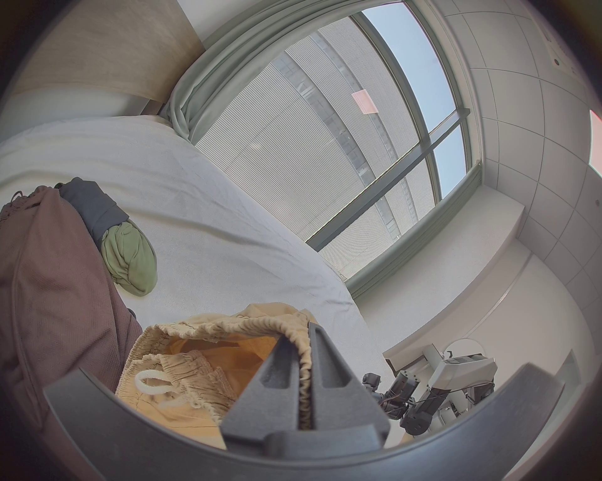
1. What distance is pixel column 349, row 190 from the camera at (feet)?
4.7ft
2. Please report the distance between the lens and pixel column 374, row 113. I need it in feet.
3.5ft
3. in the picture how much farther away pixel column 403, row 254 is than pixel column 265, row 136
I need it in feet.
2.6ft
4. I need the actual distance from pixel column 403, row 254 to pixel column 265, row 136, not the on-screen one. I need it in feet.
6.3ft
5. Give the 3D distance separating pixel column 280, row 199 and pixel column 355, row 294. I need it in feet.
4.8ft
